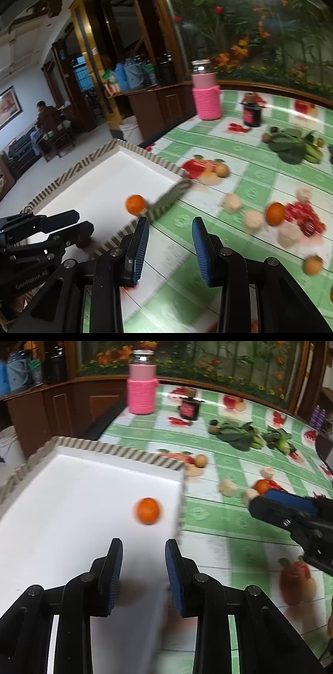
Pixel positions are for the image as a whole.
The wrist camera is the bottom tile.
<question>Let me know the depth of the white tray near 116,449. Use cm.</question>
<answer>Looks like 24.8 cm.</answer>
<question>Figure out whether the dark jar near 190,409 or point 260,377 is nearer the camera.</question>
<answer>The dark jar near 190,409.</answer>
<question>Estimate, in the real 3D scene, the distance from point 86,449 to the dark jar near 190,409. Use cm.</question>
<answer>31.5 cm or so.</answer>
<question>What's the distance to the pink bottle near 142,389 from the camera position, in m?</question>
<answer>Close to 0.377 m.</answer>
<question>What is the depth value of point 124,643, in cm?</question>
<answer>Somewhere near 11.9 cm.</answer>
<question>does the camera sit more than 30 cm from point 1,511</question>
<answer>no</answer>
